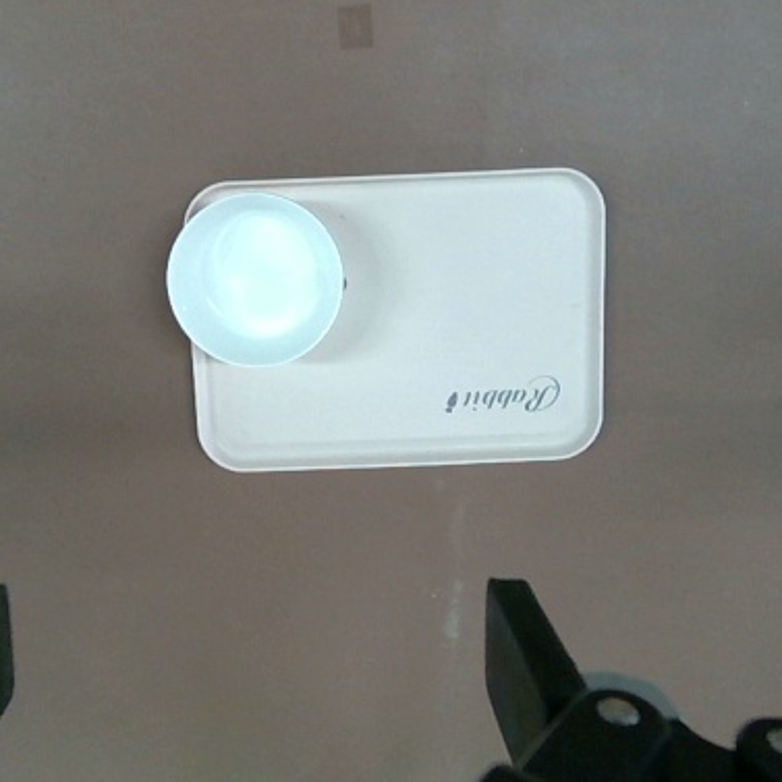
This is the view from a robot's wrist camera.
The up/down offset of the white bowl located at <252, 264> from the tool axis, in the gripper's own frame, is 4.6 centimeters up.
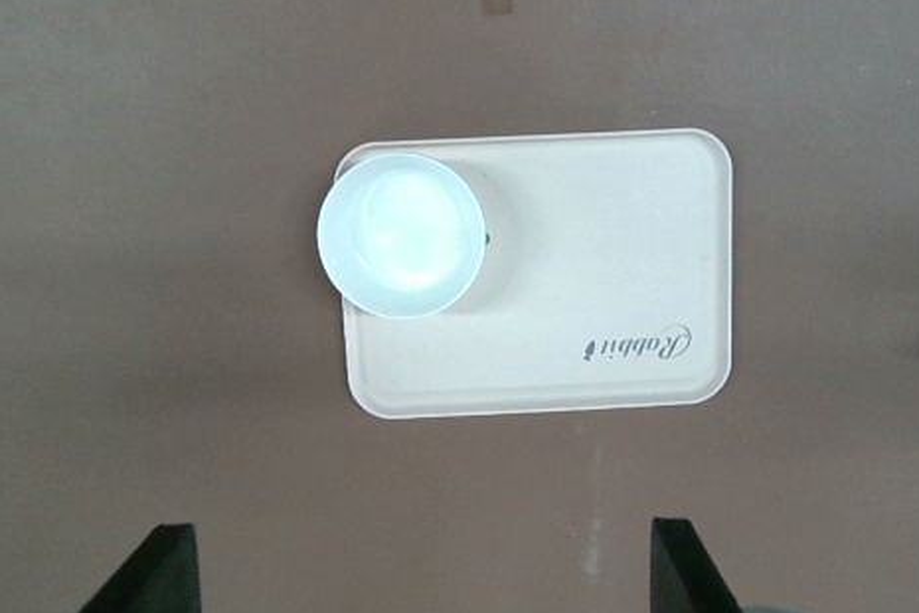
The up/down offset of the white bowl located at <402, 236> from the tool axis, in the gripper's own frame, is 3.3 centimeters up.
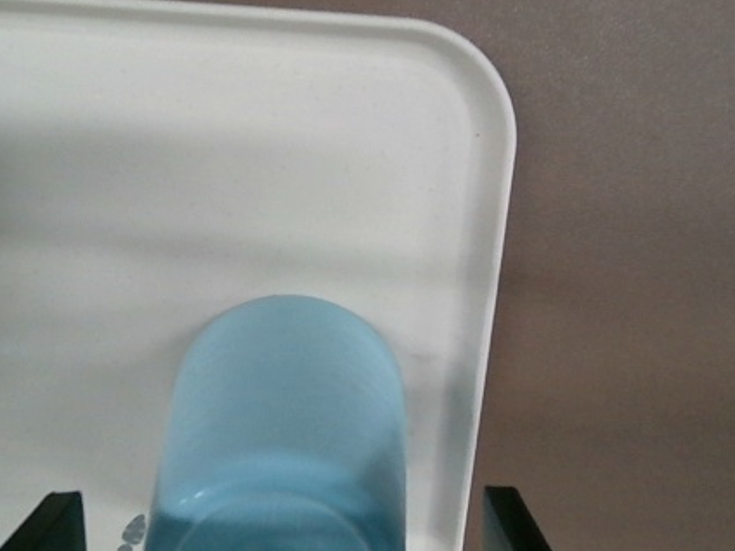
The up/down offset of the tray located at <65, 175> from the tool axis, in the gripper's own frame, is 8.0 centimeters up.
